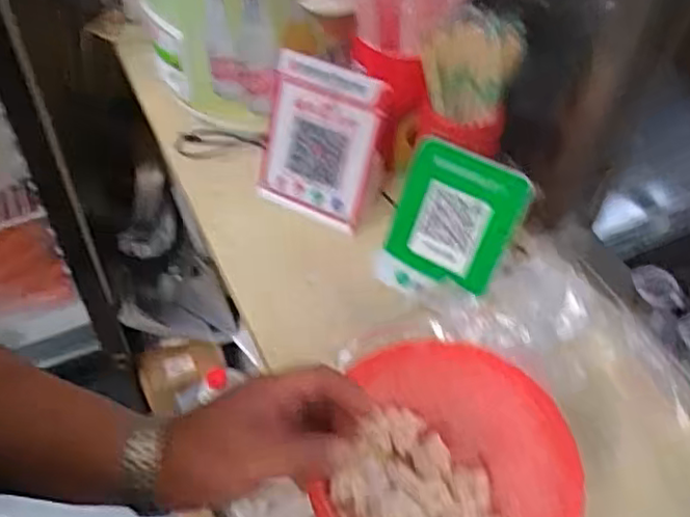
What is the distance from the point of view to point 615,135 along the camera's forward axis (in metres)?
0.675

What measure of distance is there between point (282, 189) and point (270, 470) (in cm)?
41.3

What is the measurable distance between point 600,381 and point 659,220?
1.777 feet

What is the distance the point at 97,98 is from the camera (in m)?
1.125

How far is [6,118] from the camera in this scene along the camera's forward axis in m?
0.996

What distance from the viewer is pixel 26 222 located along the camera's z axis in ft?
3.775

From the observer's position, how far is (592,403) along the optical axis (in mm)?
609

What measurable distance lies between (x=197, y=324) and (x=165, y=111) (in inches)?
28.10

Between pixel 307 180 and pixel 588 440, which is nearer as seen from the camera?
pixel 588 440

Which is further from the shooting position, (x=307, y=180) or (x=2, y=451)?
(x=307, y=180)

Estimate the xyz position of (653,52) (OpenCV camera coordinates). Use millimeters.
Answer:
(270, -181, 601)

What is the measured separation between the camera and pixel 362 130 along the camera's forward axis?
69.5 centimetres

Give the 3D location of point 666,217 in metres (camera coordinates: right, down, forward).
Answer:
(0.491, -0.064, 1.058)

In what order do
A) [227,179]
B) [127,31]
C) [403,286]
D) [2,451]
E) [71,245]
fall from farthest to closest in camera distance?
1. [71,245]
2. [127,31]
3. [227,179]
4. [403,286]
5. [2,451]

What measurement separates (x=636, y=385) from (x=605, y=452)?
64mm

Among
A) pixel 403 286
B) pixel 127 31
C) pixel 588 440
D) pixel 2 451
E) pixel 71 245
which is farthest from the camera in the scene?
pixel 71 245

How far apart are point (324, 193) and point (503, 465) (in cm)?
33.2

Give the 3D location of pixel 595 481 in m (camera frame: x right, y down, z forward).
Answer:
(0.212, 0.188, 0.595)

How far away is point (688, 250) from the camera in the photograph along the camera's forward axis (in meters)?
1.017

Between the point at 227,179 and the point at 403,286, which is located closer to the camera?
the point at 403,286

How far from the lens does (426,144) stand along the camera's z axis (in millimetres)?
636

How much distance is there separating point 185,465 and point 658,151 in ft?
5.631

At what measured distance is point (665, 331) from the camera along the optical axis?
0.656 meters
